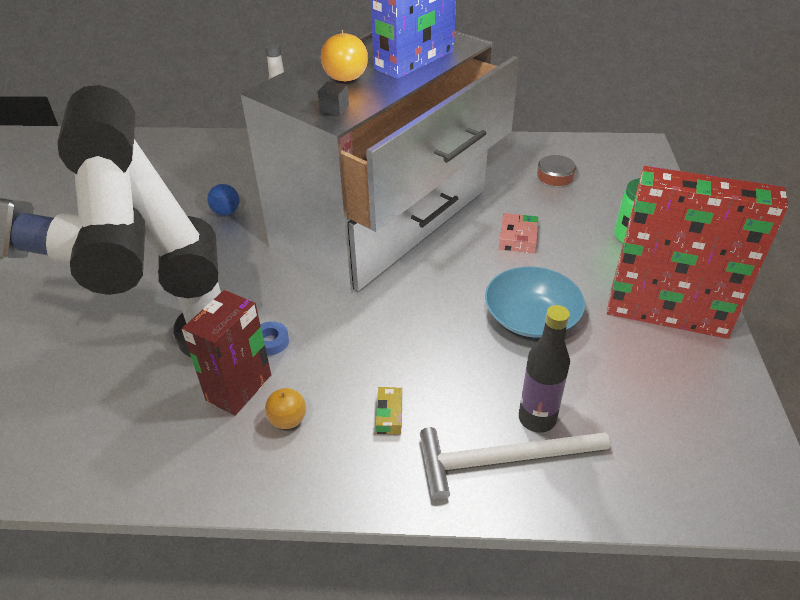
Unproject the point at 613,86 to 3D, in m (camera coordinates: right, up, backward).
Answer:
(1.156, 1.156, -3.758)

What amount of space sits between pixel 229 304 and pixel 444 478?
0.41m

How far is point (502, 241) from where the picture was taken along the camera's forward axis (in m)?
1.38

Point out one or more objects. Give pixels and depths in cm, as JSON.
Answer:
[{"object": "bowl", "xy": [532, 298], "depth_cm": 128.4}, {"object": "ball", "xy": [223, 199], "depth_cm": 144.6}]

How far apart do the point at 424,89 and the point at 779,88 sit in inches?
120.80

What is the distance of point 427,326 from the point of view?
124.3 cm

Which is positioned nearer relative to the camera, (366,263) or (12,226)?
(12,226)

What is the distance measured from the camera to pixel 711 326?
1202mm

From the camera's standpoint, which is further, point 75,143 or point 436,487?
point 436,487

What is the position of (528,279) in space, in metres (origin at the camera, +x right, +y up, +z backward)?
(0.239, 0.038, -1.291)

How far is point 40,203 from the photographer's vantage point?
5.041 ft

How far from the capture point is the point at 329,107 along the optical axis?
1121 millimetres

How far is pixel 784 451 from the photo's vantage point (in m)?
1.04

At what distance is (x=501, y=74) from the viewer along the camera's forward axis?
4.144 ft

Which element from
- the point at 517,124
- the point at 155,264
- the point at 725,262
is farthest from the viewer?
the point at 517,124

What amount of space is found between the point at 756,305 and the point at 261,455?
2.12m

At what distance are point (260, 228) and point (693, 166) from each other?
2425mm

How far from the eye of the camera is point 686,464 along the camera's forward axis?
102.9 cm
